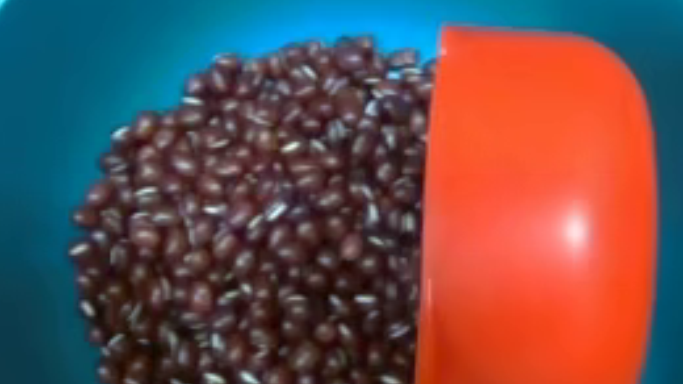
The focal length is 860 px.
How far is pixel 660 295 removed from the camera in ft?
0.632

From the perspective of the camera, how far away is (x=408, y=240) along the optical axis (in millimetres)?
203

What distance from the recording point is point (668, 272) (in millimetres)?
192

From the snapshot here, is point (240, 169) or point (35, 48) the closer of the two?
point (35, 48)

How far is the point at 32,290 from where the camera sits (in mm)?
188

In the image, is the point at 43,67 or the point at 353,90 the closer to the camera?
the point at 43,67

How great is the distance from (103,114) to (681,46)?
12.9cm

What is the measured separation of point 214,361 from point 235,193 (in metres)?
0.039

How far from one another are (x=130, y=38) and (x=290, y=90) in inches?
1.58

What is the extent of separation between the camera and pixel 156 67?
21.1 centimetres

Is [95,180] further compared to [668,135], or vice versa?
[95,180]

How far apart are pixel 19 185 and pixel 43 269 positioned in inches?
0.77

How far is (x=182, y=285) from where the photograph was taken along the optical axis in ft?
0.654

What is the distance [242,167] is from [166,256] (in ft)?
0.089

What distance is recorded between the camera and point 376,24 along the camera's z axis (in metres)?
0.222

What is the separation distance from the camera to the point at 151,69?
21.1 centimetres

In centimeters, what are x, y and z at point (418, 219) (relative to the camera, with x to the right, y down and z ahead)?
(1.9, 0.7, 20.4)

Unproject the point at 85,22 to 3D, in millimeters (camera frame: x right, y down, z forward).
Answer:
(-52, -34, 186)

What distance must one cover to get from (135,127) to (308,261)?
52 mm

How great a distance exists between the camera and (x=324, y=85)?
0.218 m

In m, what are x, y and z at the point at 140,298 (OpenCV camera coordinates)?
(-0.045, 0.025, 0.200)
